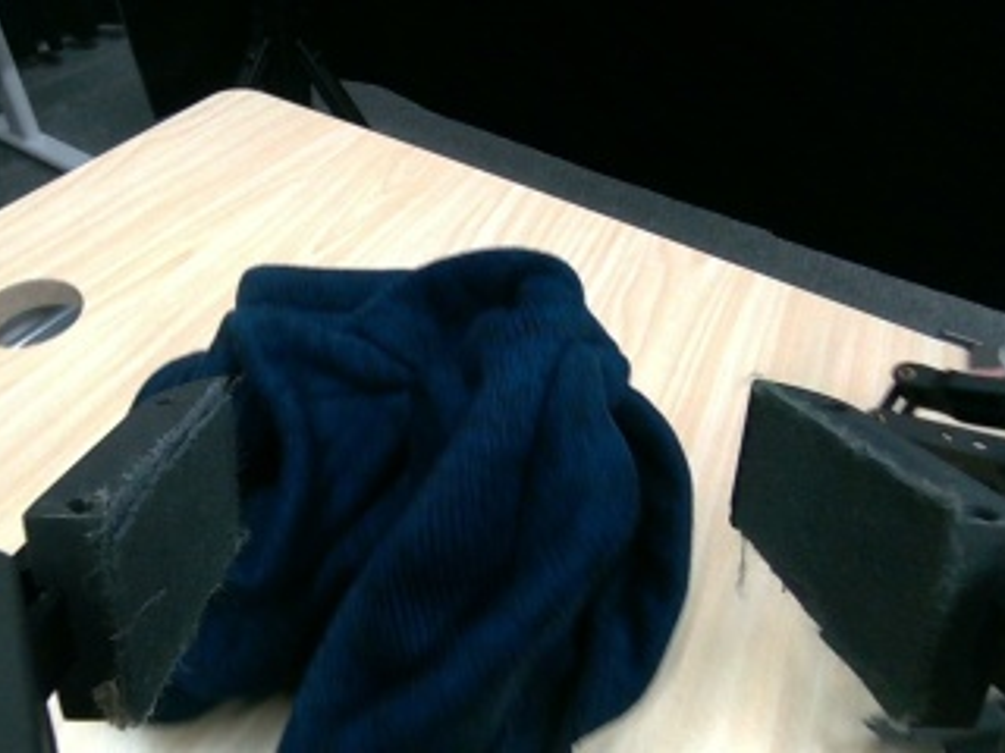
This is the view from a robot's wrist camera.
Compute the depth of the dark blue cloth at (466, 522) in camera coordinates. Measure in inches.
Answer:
roughly 6.2 in
